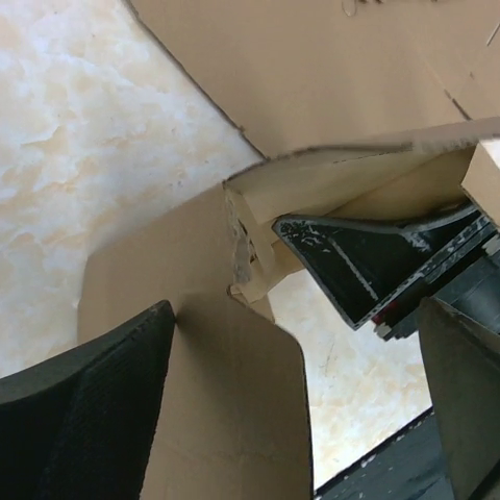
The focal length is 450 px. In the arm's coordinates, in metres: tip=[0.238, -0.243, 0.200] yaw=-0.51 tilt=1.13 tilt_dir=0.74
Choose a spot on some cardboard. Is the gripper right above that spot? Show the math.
Cardboard: at (231, 442)
Going straight down, the gripper lands at: (142, 314)
Offset right in the image: about -0.023 m (measured in the arm's xy plane; from this camera angle, the point appears right of the landing spot)
Offset up in the image: about -0.038 m
Image right, in the arm's axes = (cos(yaw), sin(yaw)) = (cos(-0.51), sin(-0.51)) = (0.873, -0.488)
Image up, in the arm's axes = (-sin(yaw), cos(yaw)) = (0.488, 0.873)
Move = offset right * image right + offset up * image up = -0.023 * (0.873, -0.488) + (-0.038) * (0.488, 0.873) = (-0.039, -0.022) m
New position = tip + move = (0.238, -0.243) + (-0.039, -0.022) = (0.199, -0.265) m
Length of the move = sqrt((-0.039)^2 + (-0.022)^2) = 0.045 m
Lined up (within 0.02 m)? 0.045 >= 0.02, so no
